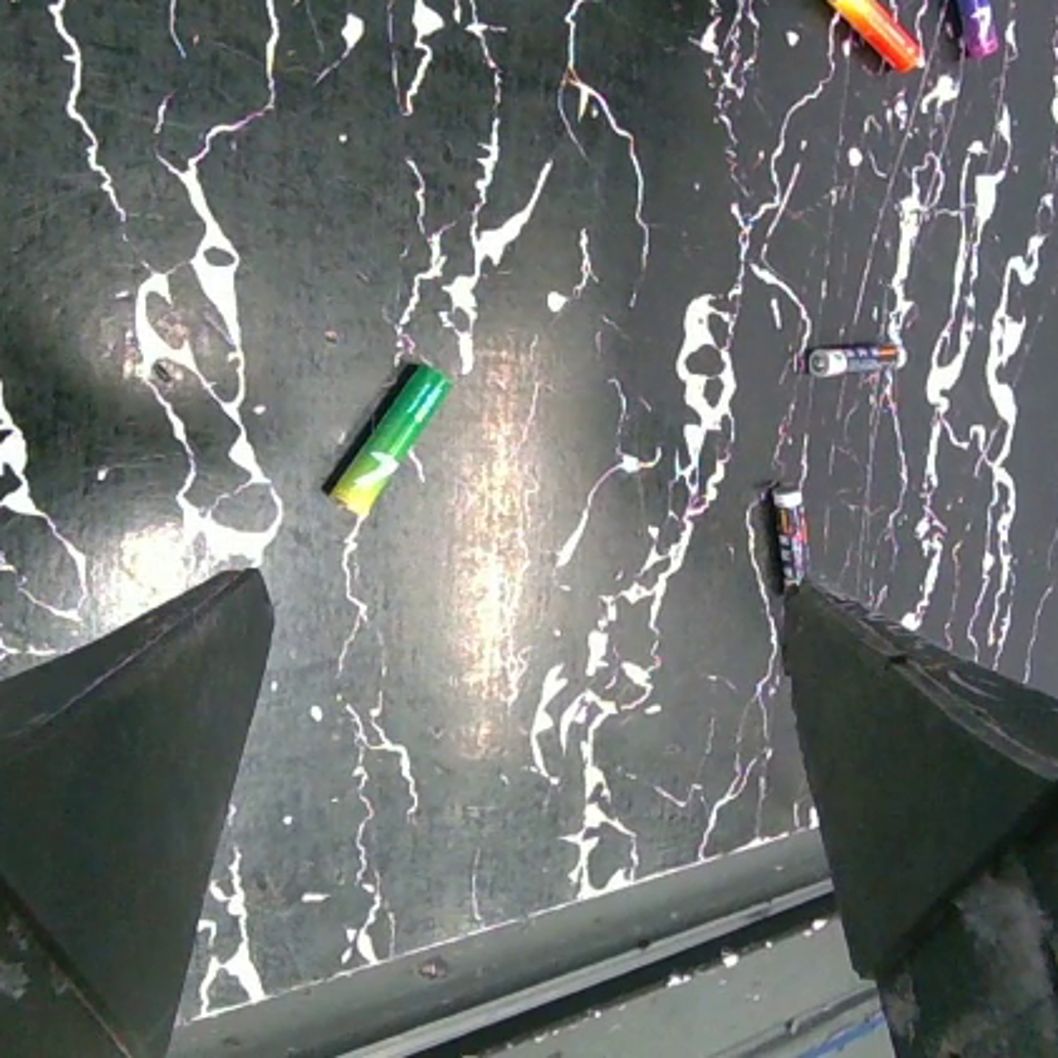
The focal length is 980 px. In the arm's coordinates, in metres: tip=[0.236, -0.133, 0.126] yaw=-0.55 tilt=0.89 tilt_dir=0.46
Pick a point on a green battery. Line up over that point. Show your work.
Green battery: at (363, 481)
Where the gripper would land: (265, 480)
Offset right in the picture ≈ 0.022 m
Offset up in the picture ≈ 0.000 m
Picture right, in the arm's axes = (cos(yaw), sin(yaw)) = (cos(-0.55), sin(-0.55)) = (0.853, -0.523)
Picture up, in the arm's axes = (-sin(yaw), cos(yaw)) = (0.523, 0.853)
Move = offset right * picture right + offset up * picture up = 0.022 * (0.853, -0.523) + 0.000 * (0.523, 0.853) = (0.019, -0.012) m
New position = tip + move = (0.236, -0.133) + (0.019, -0.012) = (0.255, -0.145) m
Distance to move = sqrt(0.019^2 + (-0.012)^2) = 0.022 m
Lined up to begin with (within 0.02 m)? 0.022 >= 0.02, so no
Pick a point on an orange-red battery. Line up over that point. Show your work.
Orange-red battery: at (860, 8)
Where the gripper would land: (265, 480)
Offset right in the picture ≈ 0.199 m
Offset up in the picture ≈ 0.146 m
Picture right, in the arm's axes = (cos(yaw), sin(yaw)) = (cos(-0.55), sin(-0.55)) = (0.853, -0.523)
Picture up, in the arm's axes = (-sin(yaw), cos(yaw)) = (0.523, 0.853)
Move = offset right * picture right + offset up * picture up = 0.199 * (0.853, -0.523) + 0.146 * (0.523, 0.853) = (0.246, 0.020) m
New position = tip + move = (0.236, -0.133) + (0.246, 0.020) = (0.482, -0.113) m
Distance to move = sqrt(0.246^2 + 0.020^2) = 0.247 m
Lined up to begin with (within 0.02 m)? 0.247 >= 0.02, so no
